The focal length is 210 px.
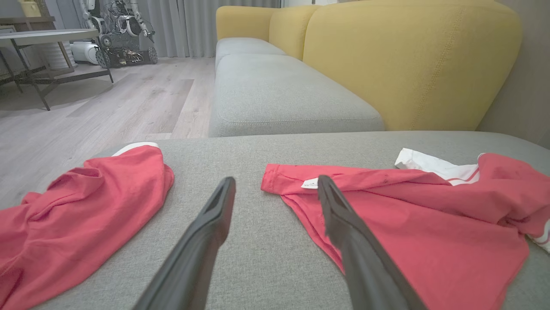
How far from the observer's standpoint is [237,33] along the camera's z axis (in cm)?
251.0

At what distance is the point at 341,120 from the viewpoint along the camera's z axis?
25.42 inches

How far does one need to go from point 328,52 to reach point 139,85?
1779 millimetres

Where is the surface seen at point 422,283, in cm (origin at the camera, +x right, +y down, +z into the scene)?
(14.0, 11.4, 19.3)

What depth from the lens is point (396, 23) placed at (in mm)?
675

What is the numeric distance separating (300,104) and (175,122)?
38.63 inches

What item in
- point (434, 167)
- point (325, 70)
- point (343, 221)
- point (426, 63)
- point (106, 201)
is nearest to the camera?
point (343, 221)

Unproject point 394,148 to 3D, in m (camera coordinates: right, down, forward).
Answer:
(0.232, -0.030, 0.404)

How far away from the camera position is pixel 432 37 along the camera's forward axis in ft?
1.835

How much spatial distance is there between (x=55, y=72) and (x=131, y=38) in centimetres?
92.1

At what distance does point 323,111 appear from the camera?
64.9 centimetres

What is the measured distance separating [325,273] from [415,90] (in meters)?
0.655

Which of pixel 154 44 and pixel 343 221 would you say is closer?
pixel 343 221

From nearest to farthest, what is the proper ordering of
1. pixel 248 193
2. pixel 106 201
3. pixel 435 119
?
pixel 106 201 → pixel 248 193 → pixel 435 119

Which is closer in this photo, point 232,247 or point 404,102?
point 232,247

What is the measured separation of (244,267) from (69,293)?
15.8cm

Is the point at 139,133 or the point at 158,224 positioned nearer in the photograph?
the point at 158,224

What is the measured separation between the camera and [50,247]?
177mm

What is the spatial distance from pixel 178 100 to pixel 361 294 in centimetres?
185.5

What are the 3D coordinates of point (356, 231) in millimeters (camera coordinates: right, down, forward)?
(28, 23, 72)

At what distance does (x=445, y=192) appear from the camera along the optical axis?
0.231 m

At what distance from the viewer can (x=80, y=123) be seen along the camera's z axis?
124.4 cm

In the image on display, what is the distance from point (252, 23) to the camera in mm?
2439
